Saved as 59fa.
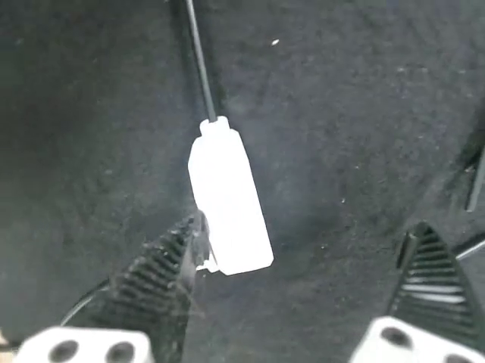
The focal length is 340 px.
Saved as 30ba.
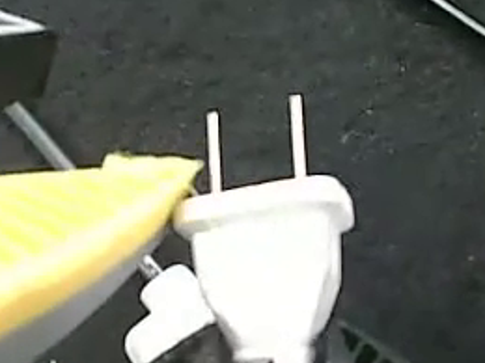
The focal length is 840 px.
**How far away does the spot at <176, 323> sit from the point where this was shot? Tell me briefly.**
About 17.1 cm.

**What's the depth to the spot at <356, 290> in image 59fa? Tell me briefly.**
Depth: 17.2 cm.

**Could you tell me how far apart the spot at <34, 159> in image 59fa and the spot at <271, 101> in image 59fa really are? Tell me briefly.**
It's about 9.4 cm.

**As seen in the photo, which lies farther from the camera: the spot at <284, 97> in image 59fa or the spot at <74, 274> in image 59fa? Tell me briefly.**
The spot at <74, 274> in image 59fa sits farther back.

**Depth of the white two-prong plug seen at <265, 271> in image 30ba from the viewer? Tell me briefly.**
It's 11.4 cm away.

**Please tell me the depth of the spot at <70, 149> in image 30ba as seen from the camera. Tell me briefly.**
Somewhere near 20.7 cm.

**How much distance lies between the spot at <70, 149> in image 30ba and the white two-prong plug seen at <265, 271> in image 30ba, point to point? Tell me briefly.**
Approximately 10.4 cm.

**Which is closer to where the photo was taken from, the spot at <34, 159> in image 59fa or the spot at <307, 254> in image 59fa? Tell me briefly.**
The spot at <34, 159> in image 59fa is nearer the lens.

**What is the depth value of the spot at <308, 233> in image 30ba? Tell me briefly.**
I'd say 11.4 cm.

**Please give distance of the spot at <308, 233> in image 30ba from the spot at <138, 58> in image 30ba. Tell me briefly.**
About 11.1 cm apart.

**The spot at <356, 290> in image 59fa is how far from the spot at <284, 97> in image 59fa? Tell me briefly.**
About 10.5 cm.

